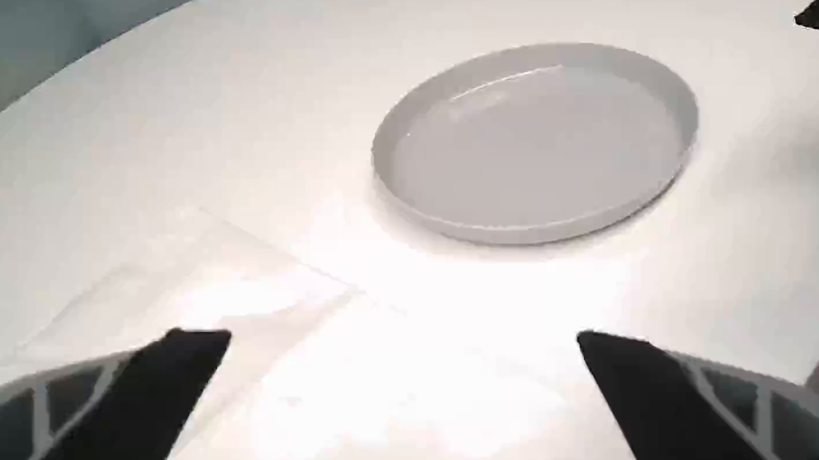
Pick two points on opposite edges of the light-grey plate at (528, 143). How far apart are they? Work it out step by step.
Actual size: about 18.1 cm
Edge pixels: (373, 157), (696, 130)
Apparent size = sqrt((696 - 373)^2 + (157 - 130)^2) = 324 px
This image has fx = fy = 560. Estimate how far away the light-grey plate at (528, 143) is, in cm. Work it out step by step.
Depth = focal length * actual size / apparent size = 560 * 18.1 / 324 = 31.3 cm
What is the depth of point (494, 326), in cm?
24.2
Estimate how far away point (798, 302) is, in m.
0.211
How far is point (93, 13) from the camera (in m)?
0.858
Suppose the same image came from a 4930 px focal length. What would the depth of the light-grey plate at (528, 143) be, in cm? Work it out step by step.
Depth = focal length * actual size / apparent size = 4930 * 18.1 / 324 = 275.4 cm
